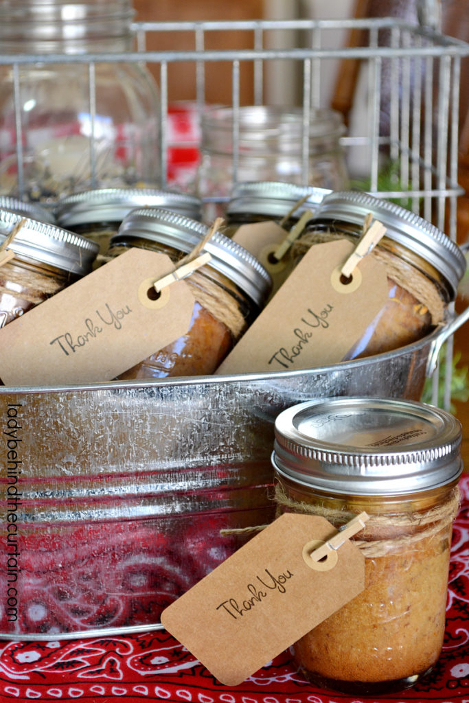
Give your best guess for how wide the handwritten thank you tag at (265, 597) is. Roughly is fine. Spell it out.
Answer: Four centimetres
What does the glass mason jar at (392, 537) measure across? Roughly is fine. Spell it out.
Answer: Seven centimetres
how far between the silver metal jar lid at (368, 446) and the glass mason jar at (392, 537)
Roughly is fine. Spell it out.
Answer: Four centimetres
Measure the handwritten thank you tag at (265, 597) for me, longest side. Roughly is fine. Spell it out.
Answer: Seven centimetres
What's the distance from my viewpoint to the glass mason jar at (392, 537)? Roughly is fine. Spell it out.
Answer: Forty-seven centimetres
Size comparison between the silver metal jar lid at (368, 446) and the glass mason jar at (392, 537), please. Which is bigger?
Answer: The glass mason jar
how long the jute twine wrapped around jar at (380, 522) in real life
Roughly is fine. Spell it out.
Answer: Six centimetres
